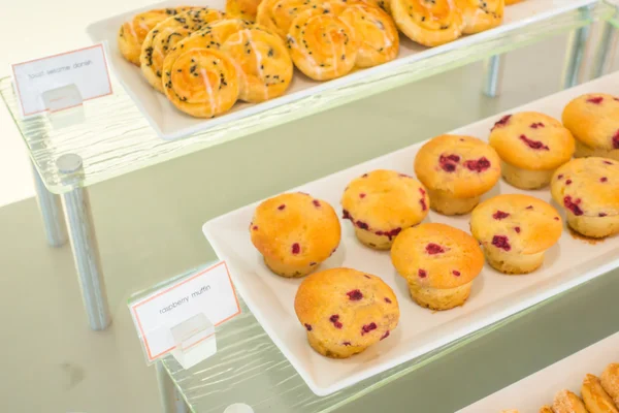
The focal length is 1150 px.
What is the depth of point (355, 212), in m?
0.95
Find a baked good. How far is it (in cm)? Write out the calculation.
Location: (346, 311)
Edges: (294, 309), (398, 314)
Size in pixels = sqrt((398 - 294)**2 + (314 - 309)**2) = 104 px
Real size ~ 7.9 cm
Depth = focal length * real size / size in pixels = 1150 * 7.9 / 104 = 87.4 cm
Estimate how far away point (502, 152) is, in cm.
100.9
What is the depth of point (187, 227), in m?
1.28
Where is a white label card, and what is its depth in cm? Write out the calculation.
Location: (184, 308)
Edges: (138, 332), (231, 281)
Size in pixels = sqrt((231 - 138)**2 + (332 - 281)**2) = 106 px
Real size ~ 7.8 cm
Depth = focal length * real size / size in pixels = 1150 * 7.8 / 106 = 84.6 cm
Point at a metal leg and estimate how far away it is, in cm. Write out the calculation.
Location: (84, 243)
Edges: (69, 154), (100, 329)
Size in pixels = sqrt((100 - 69)**2 + (329 - 154)**2) = 178 px
Real size ~ 16.8 cm
Depth = focal length * real size / size in pixels = 1150 * 16.8 / 178 = 108.5 cm
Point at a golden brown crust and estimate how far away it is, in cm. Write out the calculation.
Location: (458, 165)
Edges: (415, 160), (499, 170)
Size in pixels = sqrt((499 - 415)**2 + (170 - 160)**2) = 85 px
Real size ~ 7.2 cm
Depth = focal length * real size / size in pixels = 1150 * 7.2 / 85 = 97.4 cm
